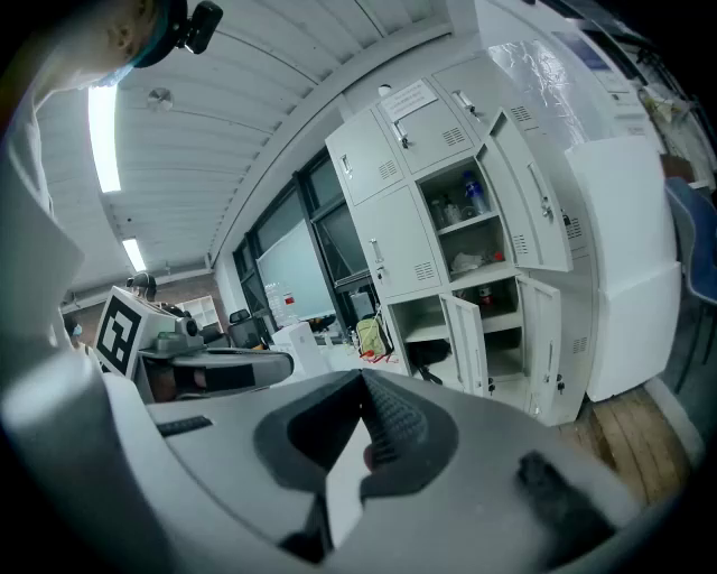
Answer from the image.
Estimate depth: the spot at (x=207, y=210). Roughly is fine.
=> about 2.2 metres
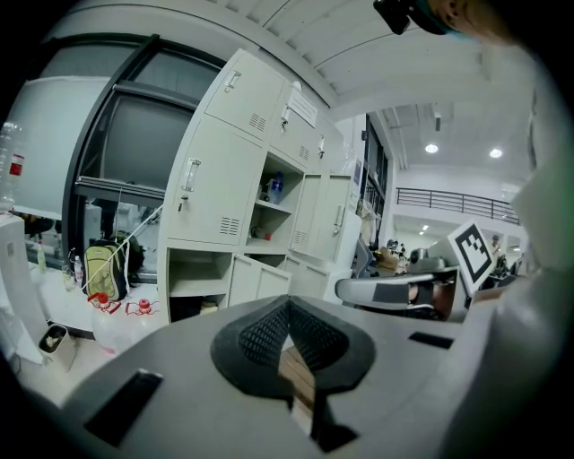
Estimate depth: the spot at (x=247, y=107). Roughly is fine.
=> about 0.4 metres
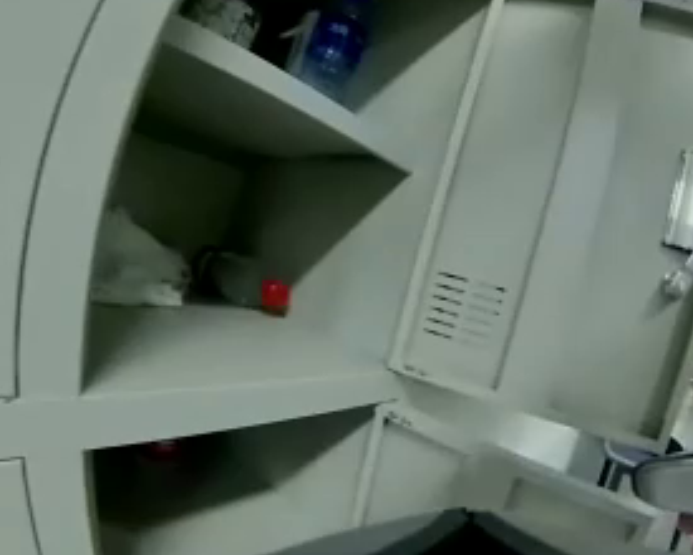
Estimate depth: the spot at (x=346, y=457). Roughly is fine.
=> about 0.4 metres
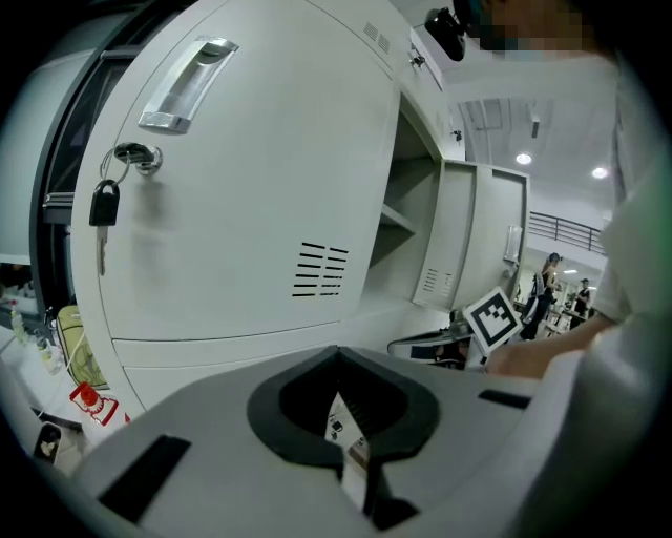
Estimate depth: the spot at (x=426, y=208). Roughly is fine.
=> about 0.4 metres
